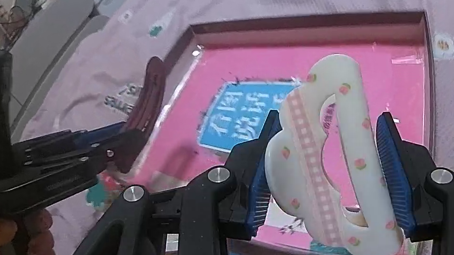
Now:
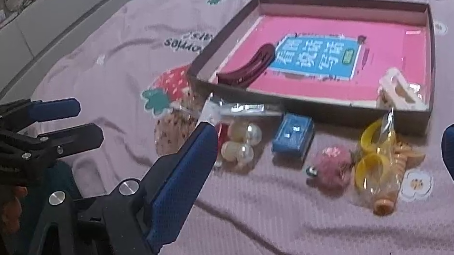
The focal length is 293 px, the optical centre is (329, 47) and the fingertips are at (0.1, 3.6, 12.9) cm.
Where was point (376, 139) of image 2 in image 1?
out of view
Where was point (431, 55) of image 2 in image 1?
[430, 106]
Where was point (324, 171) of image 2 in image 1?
out of view
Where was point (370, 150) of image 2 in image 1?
out of view
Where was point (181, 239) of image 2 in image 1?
out of view
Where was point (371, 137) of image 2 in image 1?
out of view
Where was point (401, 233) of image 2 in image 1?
out of view
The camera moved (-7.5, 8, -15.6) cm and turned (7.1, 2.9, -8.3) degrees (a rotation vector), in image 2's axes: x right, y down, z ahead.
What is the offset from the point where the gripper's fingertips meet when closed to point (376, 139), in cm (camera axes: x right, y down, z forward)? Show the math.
In image 1: out of view, so can't triangulate
Depth by eye ≈ 26.8 cm
Right of the camera ≈ 4.5 cm
Down from the camera ≈ 8.8 cm
From the fingertips = (right, down, depth) - fingertips = (4.5, 8.8, 26.8) - (0.1, 3.6, 12.9) = (4.4, 5.2, 13.9) cm
Is that point where the fingertips would close? no
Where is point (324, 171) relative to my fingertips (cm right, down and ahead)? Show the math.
In image 1: out of view, so can't triangulate
Depth by eye ≈ 23.8 cm
Right of the camera ≈ -0.5 cm
Down from the camera ≈ 10.8 cm
From the fingertips = (right, down, depth) - fingertips = (-0.5, 10.8, 23.8) - (0.1, 3.6, 12.9) = (-0.6, 7.2, 10.9) cm
Is that point where the fingertips would close? no
